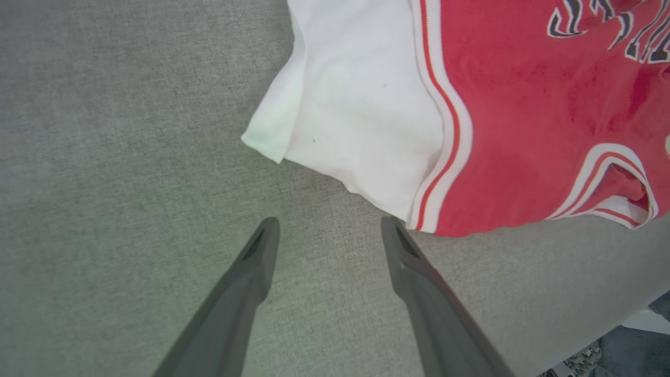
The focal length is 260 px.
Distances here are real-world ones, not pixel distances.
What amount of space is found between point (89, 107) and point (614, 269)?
1.389 feet

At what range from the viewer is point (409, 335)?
0.173 metres

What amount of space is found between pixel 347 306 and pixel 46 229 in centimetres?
16.8

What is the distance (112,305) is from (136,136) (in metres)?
0.090

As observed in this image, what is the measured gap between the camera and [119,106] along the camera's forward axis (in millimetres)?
131

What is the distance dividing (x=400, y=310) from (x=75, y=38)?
0.247 metres

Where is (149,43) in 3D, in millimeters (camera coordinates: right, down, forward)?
(-98, -74, 134)

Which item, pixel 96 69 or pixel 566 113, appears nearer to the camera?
pixel 96 69

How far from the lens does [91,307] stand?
128mm

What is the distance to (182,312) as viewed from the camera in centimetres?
13.7

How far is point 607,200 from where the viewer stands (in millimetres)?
208

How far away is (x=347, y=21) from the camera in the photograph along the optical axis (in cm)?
15.3

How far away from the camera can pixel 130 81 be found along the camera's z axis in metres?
0.132

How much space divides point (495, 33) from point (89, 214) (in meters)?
0.276

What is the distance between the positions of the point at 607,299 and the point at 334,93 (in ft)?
1.045

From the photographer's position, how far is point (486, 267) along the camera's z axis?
183 mm

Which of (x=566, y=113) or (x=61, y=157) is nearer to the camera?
(x=61, y=157)

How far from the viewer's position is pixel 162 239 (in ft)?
0.440

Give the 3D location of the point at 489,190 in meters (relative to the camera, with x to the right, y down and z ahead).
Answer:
(0.109, 0.006, 0.175)

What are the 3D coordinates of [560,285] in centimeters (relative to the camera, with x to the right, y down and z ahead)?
(19.3, 8.8, 20.6)
